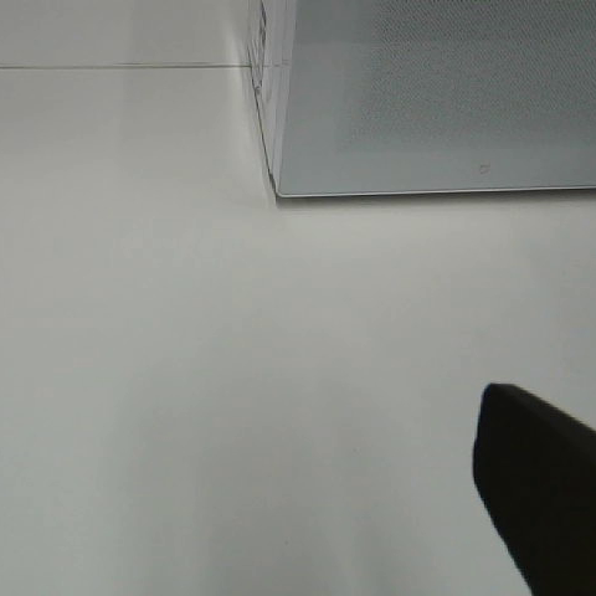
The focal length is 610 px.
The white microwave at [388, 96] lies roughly 0.363 meters from the fingertips.
